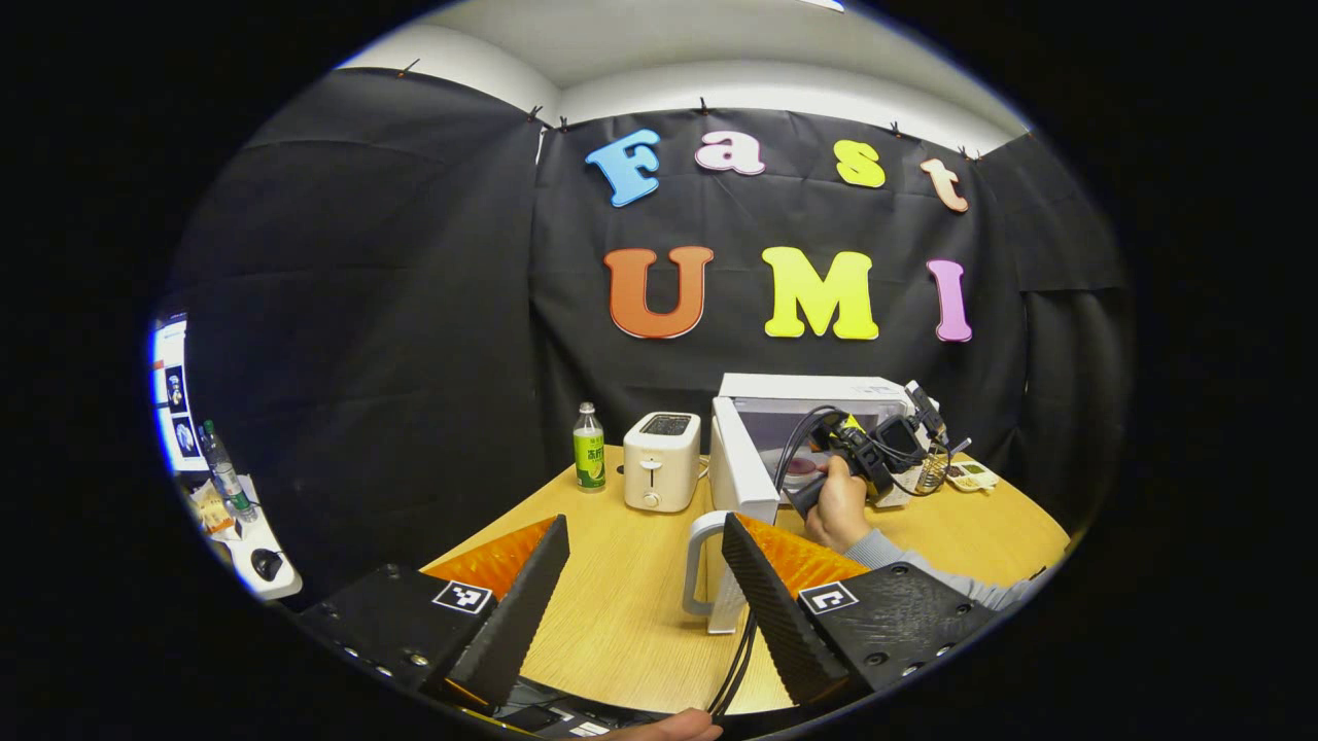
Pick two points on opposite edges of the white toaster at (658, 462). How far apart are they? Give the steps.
Real span ~ 13.1 cm
Opposite edges: (623, 462), (698, 463)
Apparent span = sqrt((698 - 623)**2 + (463 - 462)**2) = 75 px
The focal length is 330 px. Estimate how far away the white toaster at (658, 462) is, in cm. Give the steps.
Distance = focal length * real span / apparent span = 330 * 13.1 / 75 = 57.6 cm
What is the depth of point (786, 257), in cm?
83.5
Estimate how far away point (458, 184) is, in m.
0.659
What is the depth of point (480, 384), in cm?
81.4
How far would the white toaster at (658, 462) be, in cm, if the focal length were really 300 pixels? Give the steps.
Distance = focal length * real span / apparent span = 300 * 13.1 / 75 = 52.4 cm
